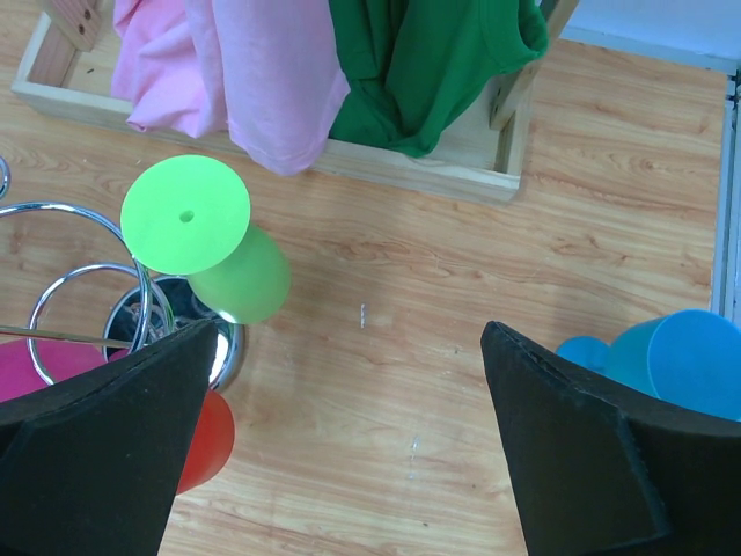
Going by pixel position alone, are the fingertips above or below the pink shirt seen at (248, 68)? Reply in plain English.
The fingertips appear below the pink shirt seen at (248, 68) in the picture.
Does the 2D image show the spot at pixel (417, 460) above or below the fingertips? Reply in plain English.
In the 2D image, the spot at pixel (417, 460) is below the fingertips.
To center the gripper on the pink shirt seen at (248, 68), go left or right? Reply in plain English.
My answer: left.
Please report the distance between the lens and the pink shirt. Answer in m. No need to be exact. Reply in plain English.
The depth is 0.27 m.
